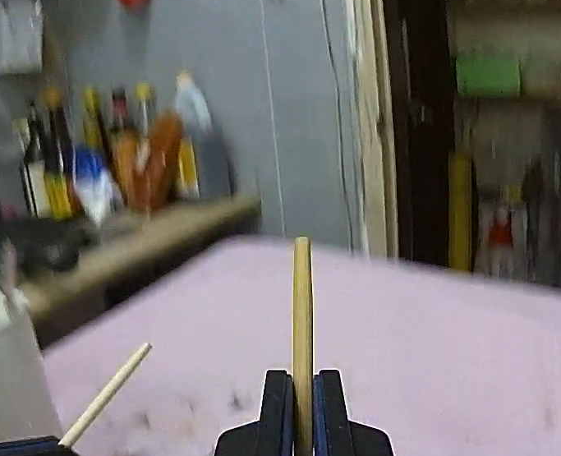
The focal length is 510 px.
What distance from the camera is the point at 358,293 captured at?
47.9cm

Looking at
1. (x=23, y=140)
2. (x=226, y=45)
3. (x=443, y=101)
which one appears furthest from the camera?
(x=443, y=101)

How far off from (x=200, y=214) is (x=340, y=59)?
37.0 cm

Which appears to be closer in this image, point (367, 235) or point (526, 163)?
point (367, 235)

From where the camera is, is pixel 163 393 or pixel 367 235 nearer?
pixel 163 393

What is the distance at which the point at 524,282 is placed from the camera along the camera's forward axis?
162.7 centimetres

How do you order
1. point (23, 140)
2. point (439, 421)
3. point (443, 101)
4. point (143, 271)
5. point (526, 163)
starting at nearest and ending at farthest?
point (439, 421)
point (143, 271)
point (23, 140)
point (443, 101)
point (526, 163)

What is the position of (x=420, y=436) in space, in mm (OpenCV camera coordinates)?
(85, 127, 282)

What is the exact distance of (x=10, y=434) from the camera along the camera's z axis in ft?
0.665

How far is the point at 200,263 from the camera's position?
59.9 cm

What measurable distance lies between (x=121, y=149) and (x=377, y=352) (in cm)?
82.6

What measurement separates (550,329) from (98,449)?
36.2 centimetres

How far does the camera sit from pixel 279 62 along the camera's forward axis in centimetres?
89.5

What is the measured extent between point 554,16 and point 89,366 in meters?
2.064

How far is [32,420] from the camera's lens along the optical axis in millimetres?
211

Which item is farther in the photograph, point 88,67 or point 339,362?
point 88,67

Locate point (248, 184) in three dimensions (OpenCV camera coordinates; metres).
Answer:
(-0.063, -0.086, 0.997)

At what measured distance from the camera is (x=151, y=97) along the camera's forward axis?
1040 mm

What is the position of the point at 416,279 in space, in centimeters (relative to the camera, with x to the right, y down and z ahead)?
(13.5, 5.1, 49.2)

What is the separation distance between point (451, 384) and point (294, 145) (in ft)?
2.178

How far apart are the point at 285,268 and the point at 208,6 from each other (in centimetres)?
62.2

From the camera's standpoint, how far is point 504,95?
1797mm

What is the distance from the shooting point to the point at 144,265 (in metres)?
0.712
